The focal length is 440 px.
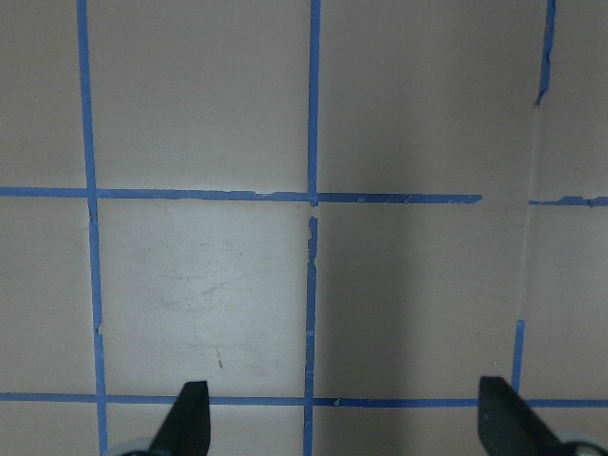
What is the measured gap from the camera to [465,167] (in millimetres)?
482

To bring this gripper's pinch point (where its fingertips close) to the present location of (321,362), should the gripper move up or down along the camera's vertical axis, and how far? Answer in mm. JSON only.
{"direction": "down", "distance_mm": 97}

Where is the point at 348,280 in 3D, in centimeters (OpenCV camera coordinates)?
(4.7, 5.8, 49.8)

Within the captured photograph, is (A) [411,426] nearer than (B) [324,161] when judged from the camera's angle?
No

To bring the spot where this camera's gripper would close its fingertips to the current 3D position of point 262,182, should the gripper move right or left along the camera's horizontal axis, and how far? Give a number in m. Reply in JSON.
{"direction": "left", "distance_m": 0.061}

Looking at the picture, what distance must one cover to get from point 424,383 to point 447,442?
0.267 feet

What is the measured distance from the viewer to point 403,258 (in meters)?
0.495

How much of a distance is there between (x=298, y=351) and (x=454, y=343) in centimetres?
18.0

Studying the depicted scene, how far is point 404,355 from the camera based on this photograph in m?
0.511

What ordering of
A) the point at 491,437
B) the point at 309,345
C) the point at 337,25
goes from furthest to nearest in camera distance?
the point at 309,345
the point at 337,25
the point at 491,437

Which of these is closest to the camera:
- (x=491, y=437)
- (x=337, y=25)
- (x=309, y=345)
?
(x=491, y=437)

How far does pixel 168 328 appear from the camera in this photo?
0.505m

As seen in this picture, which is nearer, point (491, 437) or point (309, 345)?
point (491, 437)

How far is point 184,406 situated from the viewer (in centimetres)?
12.8

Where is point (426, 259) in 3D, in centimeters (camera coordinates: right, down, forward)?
(13.4, 3.4, 49.6)

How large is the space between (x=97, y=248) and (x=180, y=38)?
0.245 meters

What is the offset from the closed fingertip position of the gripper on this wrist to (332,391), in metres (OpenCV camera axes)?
(0.017, 0.133, 0.356)

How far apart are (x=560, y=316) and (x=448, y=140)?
0.243 meters

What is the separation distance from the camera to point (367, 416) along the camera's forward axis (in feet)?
1.709

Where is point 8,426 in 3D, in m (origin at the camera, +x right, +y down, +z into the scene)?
(-0.354, 0.233, 0.519)

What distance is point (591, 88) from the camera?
0.471 meters

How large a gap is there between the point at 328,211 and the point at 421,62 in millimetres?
186

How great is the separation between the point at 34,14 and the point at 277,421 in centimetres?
51.9

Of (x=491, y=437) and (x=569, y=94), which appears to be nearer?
(x=491, y=437)

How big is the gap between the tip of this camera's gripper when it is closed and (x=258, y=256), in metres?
0.341

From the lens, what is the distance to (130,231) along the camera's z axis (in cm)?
48.9

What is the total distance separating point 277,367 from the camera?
1.680 ft
